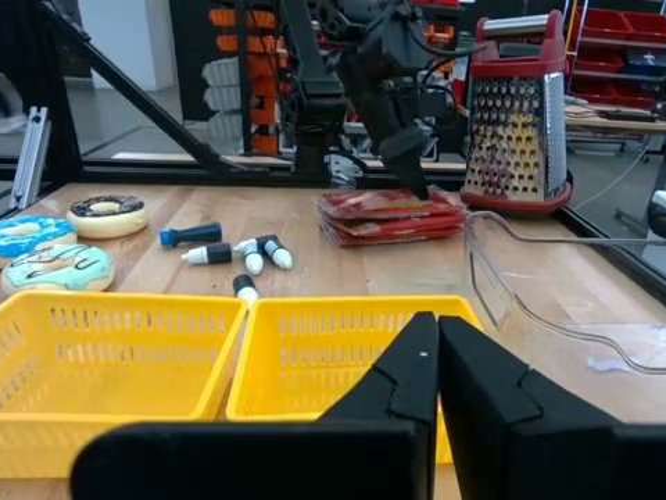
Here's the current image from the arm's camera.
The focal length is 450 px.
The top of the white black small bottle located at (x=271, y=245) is 18 mm above the table.
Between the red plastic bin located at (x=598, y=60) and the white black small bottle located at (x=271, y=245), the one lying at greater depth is the red plastic bin.
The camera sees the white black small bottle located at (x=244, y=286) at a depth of 403 mm.
